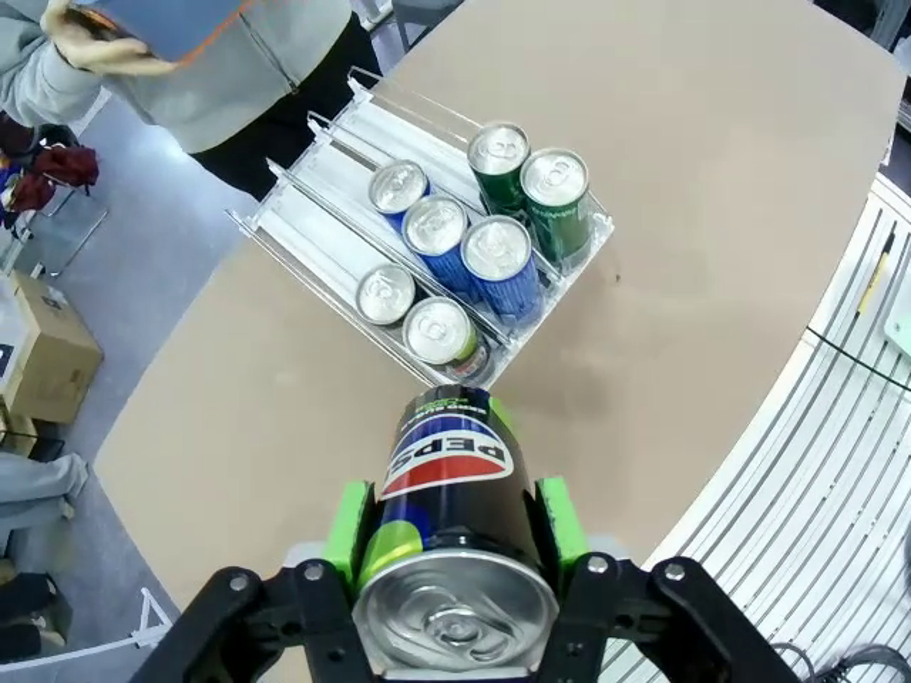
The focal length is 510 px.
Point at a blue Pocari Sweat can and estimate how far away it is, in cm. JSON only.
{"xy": [400, 184], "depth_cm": 40.5}
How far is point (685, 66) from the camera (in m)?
0.52
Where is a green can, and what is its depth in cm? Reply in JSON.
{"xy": [555, 174], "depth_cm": 37.3}
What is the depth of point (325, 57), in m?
0.65
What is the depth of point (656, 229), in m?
0.49
